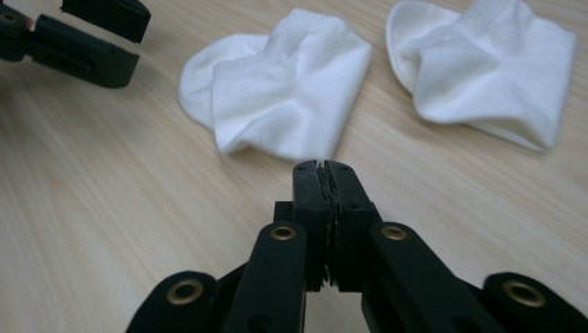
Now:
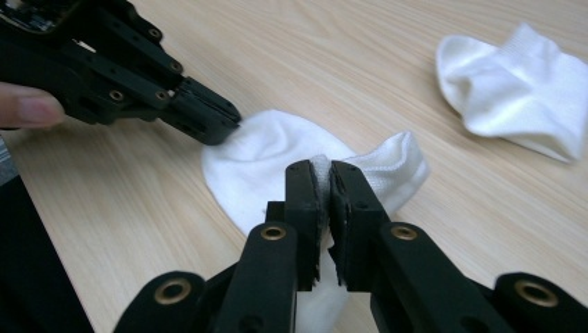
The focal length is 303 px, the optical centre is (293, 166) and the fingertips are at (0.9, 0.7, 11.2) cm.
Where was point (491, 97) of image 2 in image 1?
[447, 74]
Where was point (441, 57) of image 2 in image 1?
[392, 26]
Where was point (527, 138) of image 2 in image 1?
[492, 123]
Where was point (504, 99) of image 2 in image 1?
[464, 76]
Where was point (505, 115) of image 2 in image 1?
[466, 96]
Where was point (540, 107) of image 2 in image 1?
[507, 85]
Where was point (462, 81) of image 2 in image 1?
[415, 55]
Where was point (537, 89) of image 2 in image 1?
[505, 63]
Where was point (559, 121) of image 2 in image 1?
[530, 101]
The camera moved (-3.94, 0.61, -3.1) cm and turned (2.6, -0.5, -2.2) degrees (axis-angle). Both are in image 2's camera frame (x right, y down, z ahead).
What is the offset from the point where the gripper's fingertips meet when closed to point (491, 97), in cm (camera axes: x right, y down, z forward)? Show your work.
Same point in image 1: (447, 74)
Lens distortion: small
With the camera's turn undone = (447, 74) rotated by (-2.6, 0.5, 2.2) degrees = (452, 94)
Parallax in x = 452 - 491 = -39 px
Pixels from centre = 452 - 293 = 159 px
Depth = (focal length * move right - pixels from centre * move ahead) / parallax = (303 * (-3.94) - 159 * (-3.1)) / (-39) = (-1193.82 - (-492.9)) / (-39) = -700.92 / (-39) = 18.0 cm
Right of the camera = (x - centre x) * depth / focal length = (491 - 293) * 18.0 / 303 = 11.8 cm
Down from the camera = (y - centre y) * depth / focal length = (97 - 166) * 18.0 / 303 = -4.1 cm
Offset = (right, down, depth) - fingertips = (11.8, -4.1, 18.0) - (0.9, 0.7, 11.2) = (10.9, -4.8, 6.8) cm
Between the fingers? no
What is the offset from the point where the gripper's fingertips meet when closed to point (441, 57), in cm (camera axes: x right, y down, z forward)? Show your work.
Same point in image 1: (392, 26)
Lens distortion: small
With the camera's turn undone = (392, 26) rotated by (-2.6, 0.5, 2.2) degrees = (398, 46)
Parallax in x = 398 - 441 = -43 px
Pixels from centre = 398 - 293 = 105 px
Depth = (focal length * move right - pixels from centre * move ahead) / parallax = (303 * (-3.94) - 105 * (-3.1)) / (-43) = (-1193.82 - (-325.5)) / (-43) = -868.32 / (-43) = 20.2 cm
Right of the camera = (x - centre x) * depth / focal length = (441 - 293) * 20.2 / 303 = 9.9 cm
Down from the camera = (y - centre y) * depth / focal length = (57 - 166) * 20.2 / 303 = -7.3 cm
Offset = (right, down, depth) - fingertips = (9.9, -7.3, 20.2) - (0.9, 0.7, 11.2) = (9.0, -8.0, 9.0) cm
Between the fingers? no
